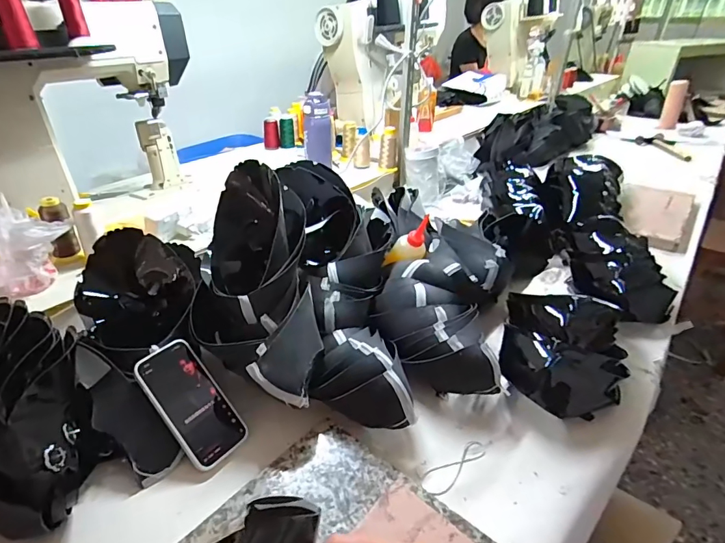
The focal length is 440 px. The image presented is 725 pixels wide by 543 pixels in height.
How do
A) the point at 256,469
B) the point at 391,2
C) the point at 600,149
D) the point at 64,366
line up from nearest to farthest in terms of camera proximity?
the point at 64,366 → the point at 256,469 → the point at 391,2 → the point at 600,149

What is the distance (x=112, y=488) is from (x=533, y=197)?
1.016m

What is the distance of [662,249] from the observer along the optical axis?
112.5 cm

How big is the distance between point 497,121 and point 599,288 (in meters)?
0.984

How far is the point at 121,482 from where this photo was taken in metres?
0.522

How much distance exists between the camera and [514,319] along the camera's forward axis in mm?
733

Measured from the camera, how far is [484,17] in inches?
86.51

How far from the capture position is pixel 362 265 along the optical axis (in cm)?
78.7

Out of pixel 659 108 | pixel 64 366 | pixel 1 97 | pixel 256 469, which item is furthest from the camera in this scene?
pixel 659 108

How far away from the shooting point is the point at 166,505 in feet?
1.661

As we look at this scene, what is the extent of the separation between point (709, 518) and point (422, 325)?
1.233 m

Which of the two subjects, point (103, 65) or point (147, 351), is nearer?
point (147, 351)

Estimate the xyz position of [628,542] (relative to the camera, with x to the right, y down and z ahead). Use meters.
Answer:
(0.550, 0.567, 0.983)

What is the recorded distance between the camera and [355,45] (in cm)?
145.0

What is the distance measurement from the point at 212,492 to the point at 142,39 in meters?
0.924

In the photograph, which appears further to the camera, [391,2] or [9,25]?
[391,2]

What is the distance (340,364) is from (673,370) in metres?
1.770

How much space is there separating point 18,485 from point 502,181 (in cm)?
116.9

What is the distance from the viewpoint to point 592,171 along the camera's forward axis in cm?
115.3

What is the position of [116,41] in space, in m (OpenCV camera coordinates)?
(-0.520, -0.487, 0.880)

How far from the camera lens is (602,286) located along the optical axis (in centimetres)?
86.6

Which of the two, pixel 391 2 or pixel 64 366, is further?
pixel 391 2

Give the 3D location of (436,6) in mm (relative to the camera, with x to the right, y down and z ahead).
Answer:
(262, -960, 1627)
